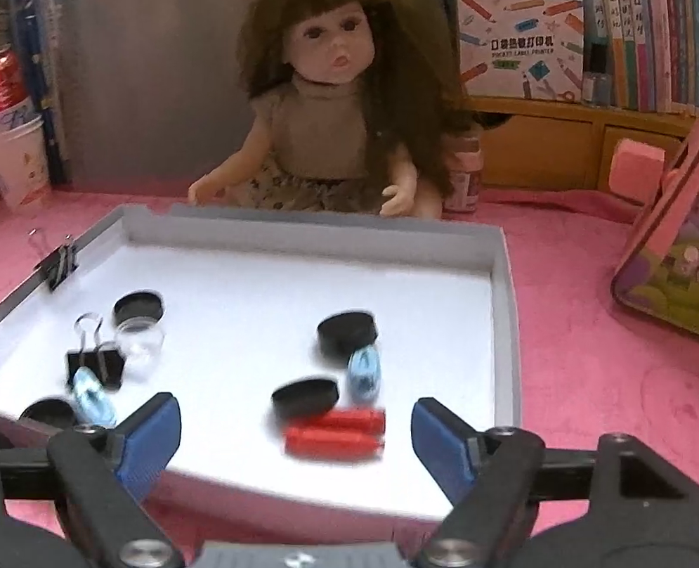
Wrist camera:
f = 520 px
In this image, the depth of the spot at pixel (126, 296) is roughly 13.0 in.
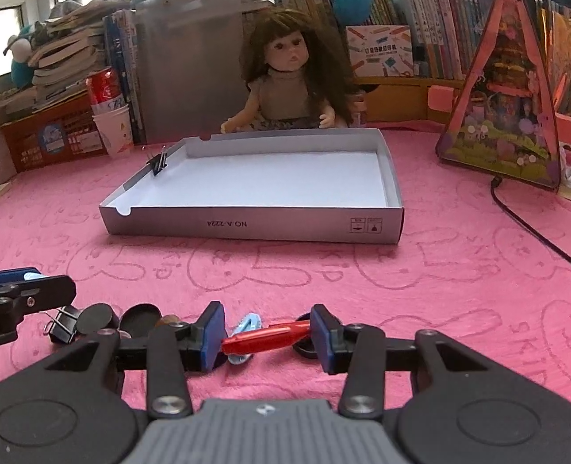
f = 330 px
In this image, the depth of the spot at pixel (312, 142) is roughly 18.2 in.
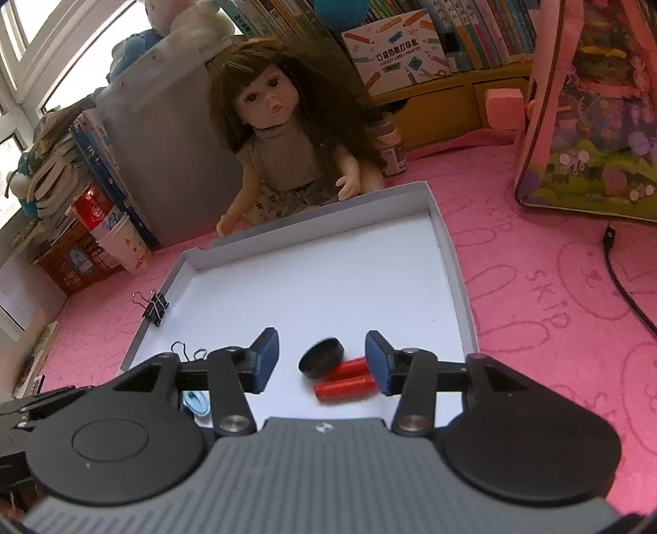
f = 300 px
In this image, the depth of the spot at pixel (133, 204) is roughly 18.1 in.
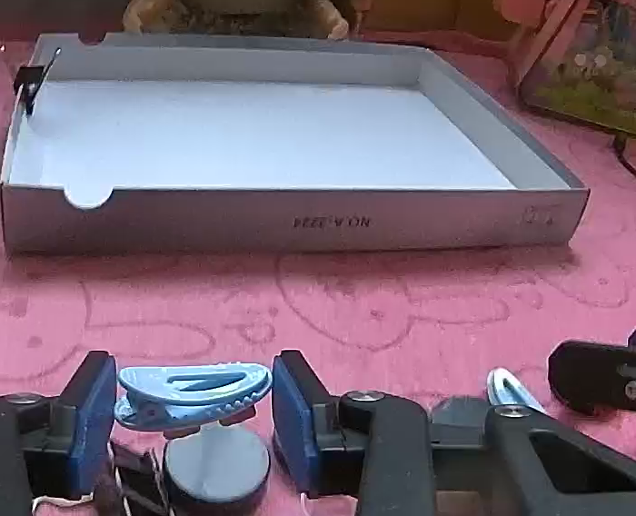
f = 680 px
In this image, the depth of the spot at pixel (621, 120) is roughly 21.1 in.
